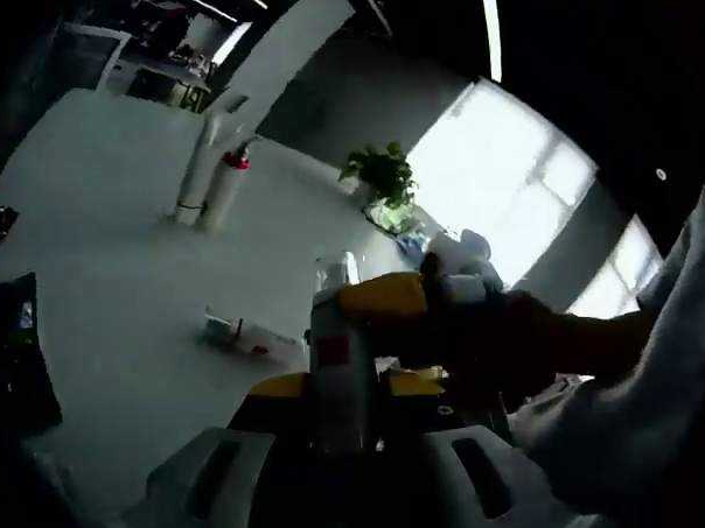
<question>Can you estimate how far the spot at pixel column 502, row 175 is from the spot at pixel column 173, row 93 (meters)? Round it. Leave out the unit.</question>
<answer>5.0</answer>
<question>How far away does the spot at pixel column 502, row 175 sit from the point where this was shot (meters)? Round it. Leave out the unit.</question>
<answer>2.1</answer>
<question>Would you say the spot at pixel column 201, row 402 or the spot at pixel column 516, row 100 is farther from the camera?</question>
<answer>spot at pixel column 516, row 100</answer>
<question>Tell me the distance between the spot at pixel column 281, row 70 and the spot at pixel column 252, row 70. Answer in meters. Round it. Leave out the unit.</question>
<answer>0.4</answer>
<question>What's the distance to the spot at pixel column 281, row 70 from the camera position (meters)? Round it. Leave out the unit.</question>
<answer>2.1</answer>
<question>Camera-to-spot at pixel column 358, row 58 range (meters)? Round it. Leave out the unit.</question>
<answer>2.4</answer>
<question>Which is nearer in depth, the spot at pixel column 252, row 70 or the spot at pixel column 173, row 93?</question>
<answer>spot at pixel column 252, row 70</answer>
